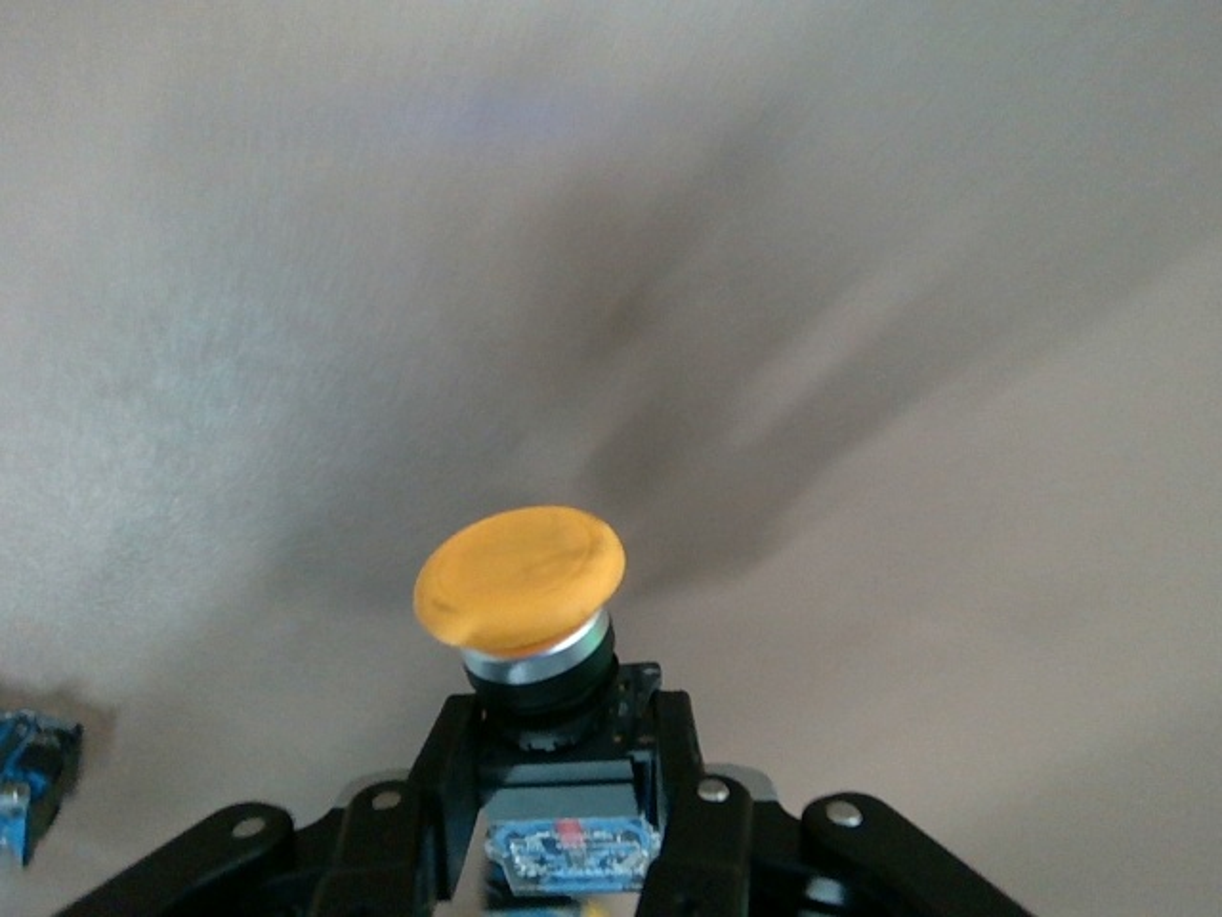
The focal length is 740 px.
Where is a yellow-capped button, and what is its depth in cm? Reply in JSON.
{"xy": [520, 577], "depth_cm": 13.1}
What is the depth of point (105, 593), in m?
0.211
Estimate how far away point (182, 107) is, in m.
0.148
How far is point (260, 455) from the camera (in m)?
0.190
